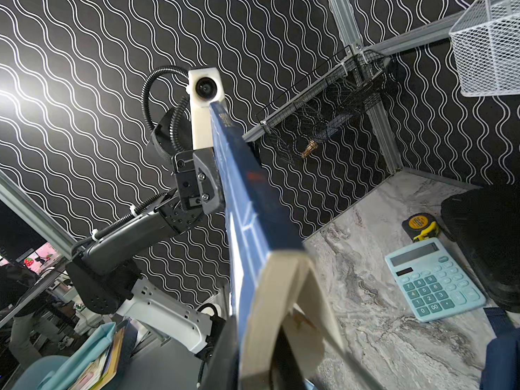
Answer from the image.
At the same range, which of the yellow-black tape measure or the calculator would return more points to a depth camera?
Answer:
The calculator
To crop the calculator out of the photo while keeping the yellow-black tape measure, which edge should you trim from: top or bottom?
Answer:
Bottom
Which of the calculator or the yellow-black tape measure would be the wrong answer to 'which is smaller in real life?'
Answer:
The calculator
